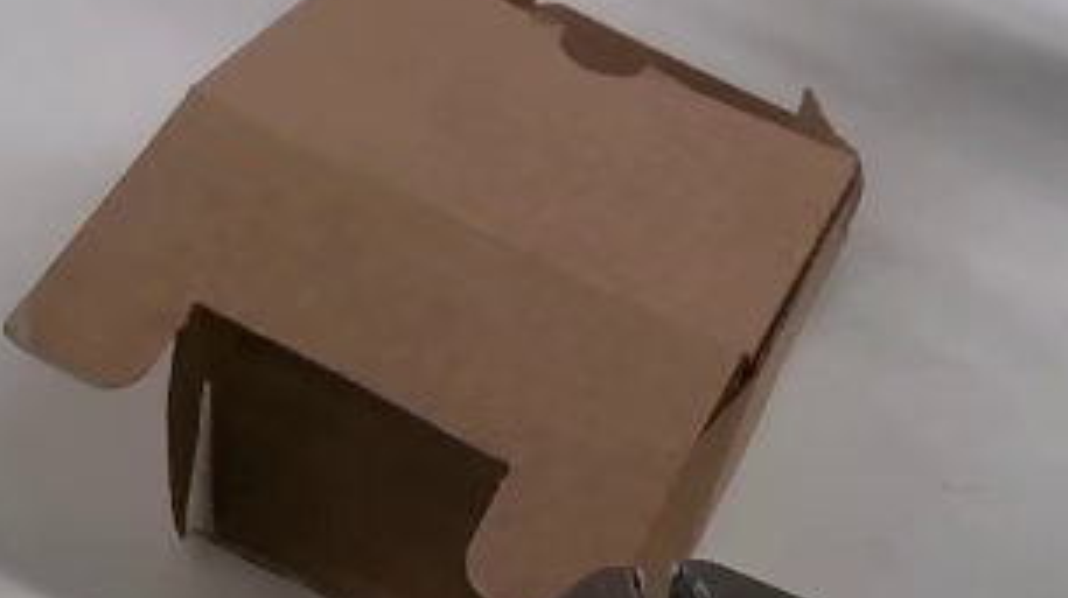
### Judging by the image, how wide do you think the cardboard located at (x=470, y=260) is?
~10.7 centimetres

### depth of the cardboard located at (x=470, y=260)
~21.6 centimetres

